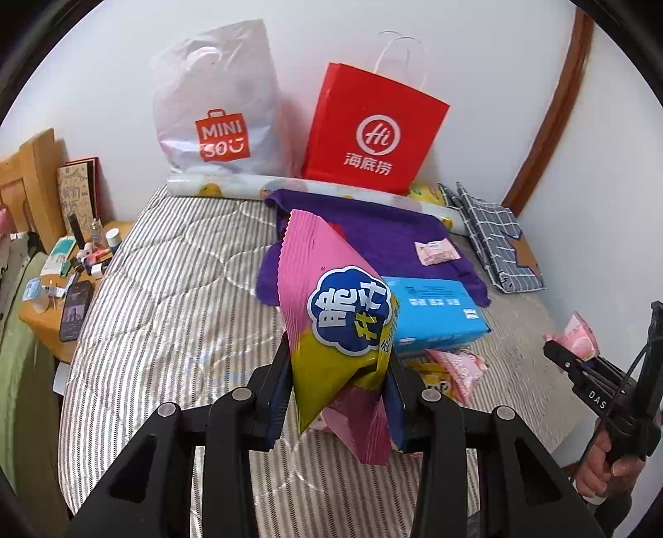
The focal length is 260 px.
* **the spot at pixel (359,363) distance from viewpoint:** 9.0 centimeters.
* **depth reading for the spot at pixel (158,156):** 45.3 centimeters.
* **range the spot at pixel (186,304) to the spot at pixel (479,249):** 56.5 centimeters.
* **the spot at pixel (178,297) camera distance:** 25.6 centimeters.
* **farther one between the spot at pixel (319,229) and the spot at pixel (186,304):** The spot at pixel (186,304).
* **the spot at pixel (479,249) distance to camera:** 51.1 centimeters.
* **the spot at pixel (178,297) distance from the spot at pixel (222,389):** 12.4 centimeters.
